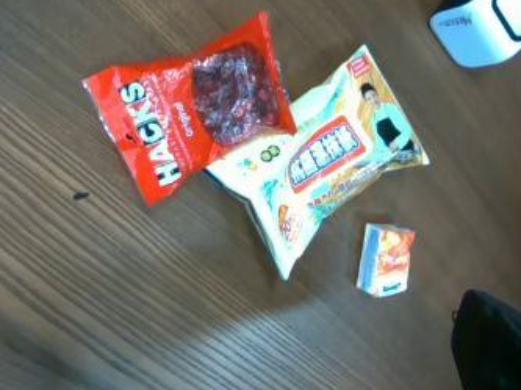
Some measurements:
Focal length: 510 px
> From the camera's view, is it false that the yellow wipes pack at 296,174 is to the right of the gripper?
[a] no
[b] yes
[a] no
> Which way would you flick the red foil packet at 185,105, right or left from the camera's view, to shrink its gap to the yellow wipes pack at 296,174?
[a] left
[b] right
[b] right
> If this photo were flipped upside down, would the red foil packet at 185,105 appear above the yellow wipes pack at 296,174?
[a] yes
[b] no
[b] no
